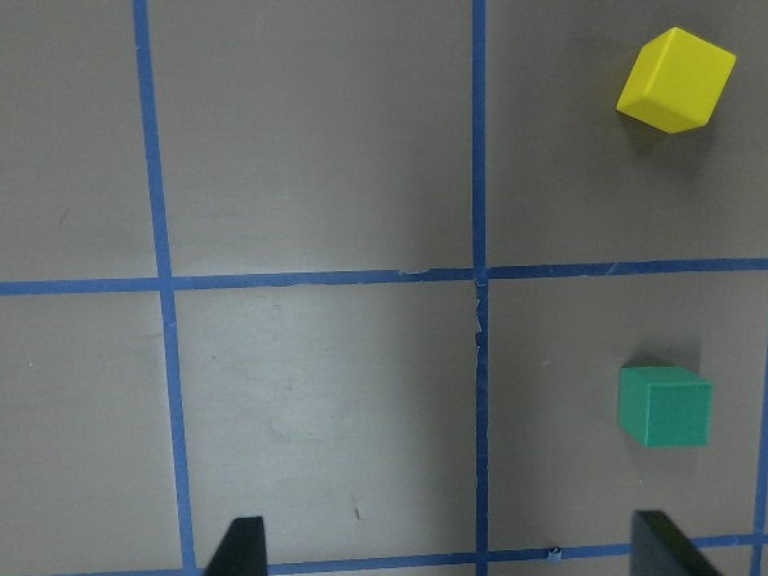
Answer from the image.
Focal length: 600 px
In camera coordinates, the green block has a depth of 0.44 metres.
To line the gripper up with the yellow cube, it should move 0.18 metres right and 0.19 metres up.
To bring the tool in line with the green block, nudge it right.
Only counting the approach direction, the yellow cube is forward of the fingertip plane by 0.26 metres.
